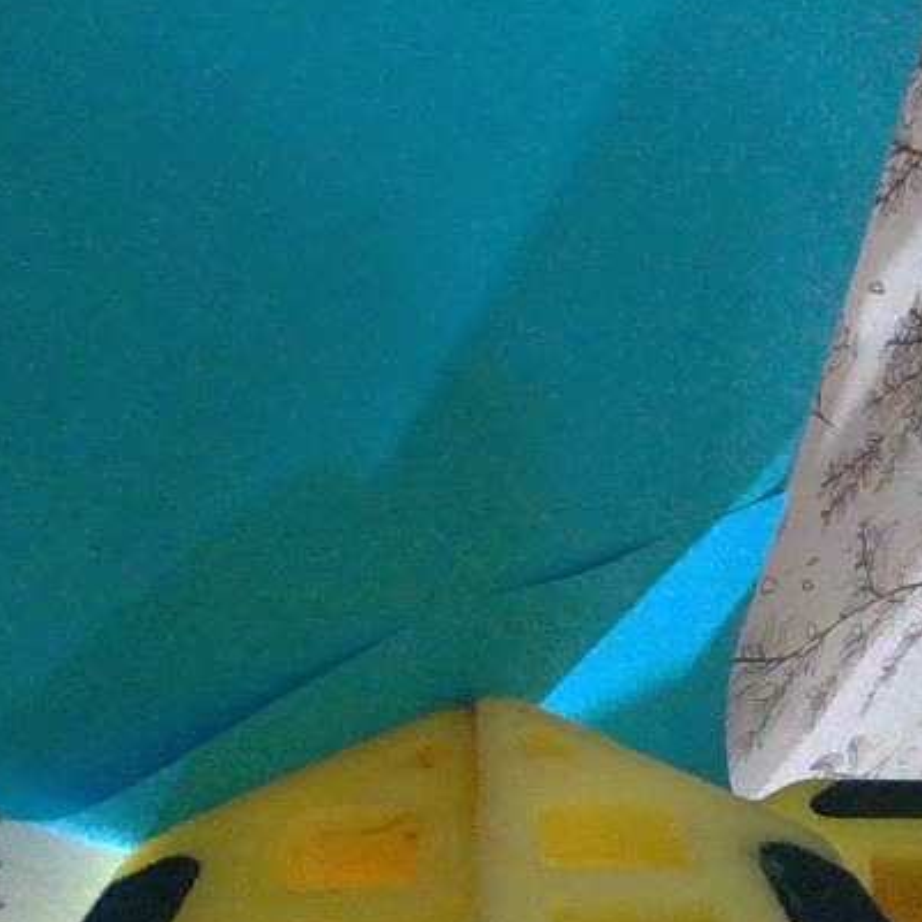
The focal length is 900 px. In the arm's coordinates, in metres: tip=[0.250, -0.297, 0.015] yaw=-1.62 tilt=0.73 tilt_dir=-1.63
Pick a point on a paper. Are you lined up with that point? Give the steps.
Paper: at (359, 281)
Where the gripper would land, going straight down: (469, 740)
Offset right in the image ≈ -0.011 m
Offset up in the image ≈ 0.054 m
Image right, in the arm's axes = (cos(yaw), sin(yaw)) = (cos(-1.62), sin(-1.62)) = (-0.049, -0.999)
Image up, in the arm's axes = (-sin(yaw), cos(yaw)) = (0.999, -0.049)
Move = offset right × image right + offset up × image up = -0.011 × (-0.049, -0.999) + 0.054 × (0.999, -0.049) = (0.054, 0.008) m
Target = tip + move = (0.250, -0.297) + (0.054, 0.008) = (0.304, -0.289) m
Length of the move = √(0.054² + 0.008²) = 0.055 m
Lined up (within 0.02 m)? 0.055 ≥ 0.02, so no
